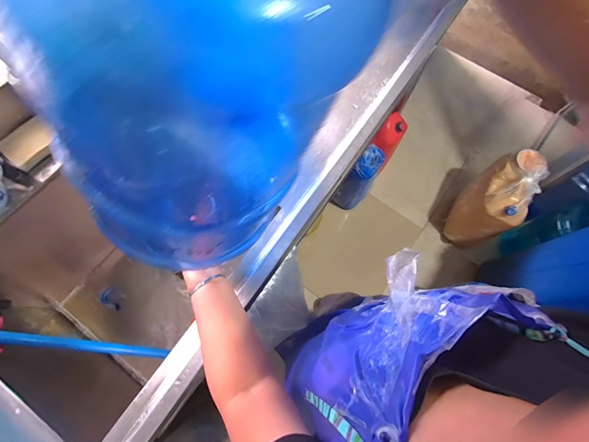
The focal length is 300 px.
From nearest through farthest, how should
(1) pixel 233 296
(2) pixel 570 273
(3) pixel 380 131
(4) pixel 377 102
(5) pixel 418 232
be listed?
(1) pixel 233 296, (4) pixel 377 102, (2) pixel 570 273, (3) pixel 380 131, (5) pixel 418 232

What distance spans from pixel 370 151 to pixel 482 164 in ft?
2.793

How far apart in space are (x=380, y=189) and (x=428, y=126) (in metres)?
0.535

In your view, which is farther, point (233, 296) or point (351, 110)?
point (351, 110)

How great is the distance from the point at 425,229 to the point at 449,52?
118.3cm

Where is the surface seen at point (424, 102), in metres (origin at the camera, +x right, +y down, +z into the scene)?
(0.759, -0.690, 1.734)

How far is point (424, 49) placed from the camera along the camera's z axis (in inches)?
29.99

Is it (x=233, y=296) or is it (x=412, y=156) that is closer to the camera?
(x=233, y=296)

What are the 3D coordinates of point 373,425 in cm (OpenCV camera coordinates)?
(5.9, 15.4, 22.4)

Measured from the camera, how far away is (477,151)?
167.9 centimetres

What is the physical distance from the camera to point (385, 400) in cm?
23.6

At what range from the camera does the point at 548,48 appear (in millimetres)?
238

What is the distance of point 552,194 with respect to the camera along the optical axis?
115.6 centimetres

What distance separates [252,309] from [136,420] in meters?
0.379

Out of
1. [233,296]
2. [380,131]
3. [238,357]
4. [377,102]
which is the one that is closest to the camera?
[238,357]

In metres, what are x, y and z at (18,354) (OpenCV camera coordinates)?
(-0.525, 0.254, 0.567)

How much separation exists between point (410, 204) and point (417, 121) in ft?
1.753

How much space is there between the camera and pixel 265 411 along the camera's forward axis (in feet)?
1.038

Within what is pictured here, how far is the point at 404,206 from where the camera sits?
1.553m

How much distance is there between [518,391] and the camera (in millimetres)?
198

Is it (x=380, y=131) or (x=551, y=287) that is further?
(x=380, y=131)

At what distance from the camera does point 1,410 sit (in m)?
0.486

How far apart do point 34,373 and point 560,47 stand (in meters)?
0.881
